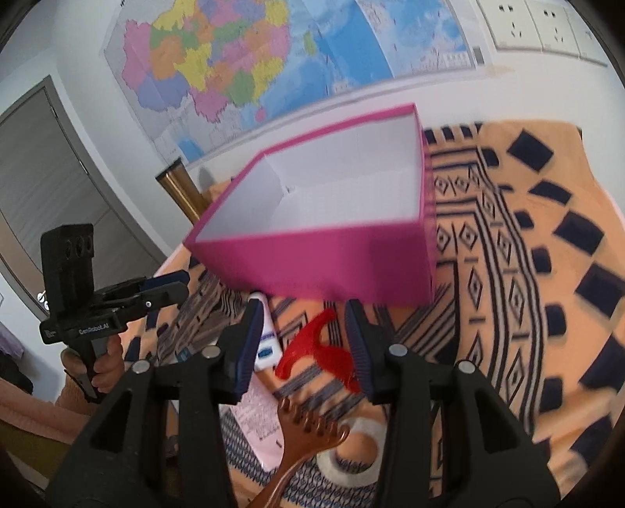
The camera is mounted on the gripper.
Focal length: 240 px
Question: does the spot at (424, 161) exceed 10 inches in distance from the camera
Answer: no

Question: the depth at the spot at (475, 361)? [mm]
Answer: 133 millimeters

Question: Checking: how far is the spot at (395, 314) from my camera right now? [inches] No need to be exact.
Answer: 8 inches

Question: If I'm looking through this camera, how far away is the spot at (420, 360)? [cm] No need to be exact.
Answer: 7 centimeters

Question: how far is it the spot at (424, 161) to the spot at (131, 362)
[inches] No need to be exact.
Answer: 21 inches

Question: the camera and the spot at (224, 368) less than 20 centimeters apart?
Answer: yes

